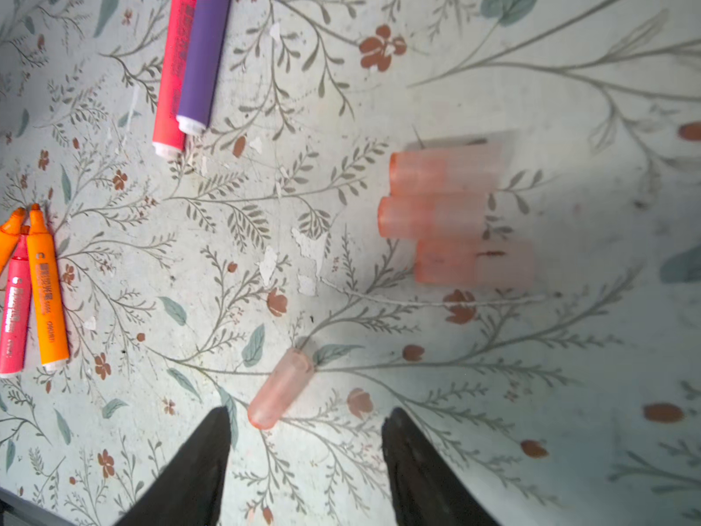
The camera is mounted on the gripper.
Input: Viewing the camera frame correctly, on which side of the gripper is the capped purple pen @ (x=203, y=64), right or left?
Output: left
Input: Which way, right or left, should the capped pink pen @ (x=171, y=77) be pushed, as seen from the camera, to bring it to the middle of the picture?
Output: right
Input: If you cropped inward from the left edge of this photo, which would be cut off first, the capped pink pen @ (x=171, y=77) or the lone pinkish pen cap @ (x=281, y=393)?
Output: the capped pink pen
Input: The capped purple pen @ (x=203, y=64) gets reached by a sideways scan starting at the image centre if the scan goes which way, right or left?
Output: left
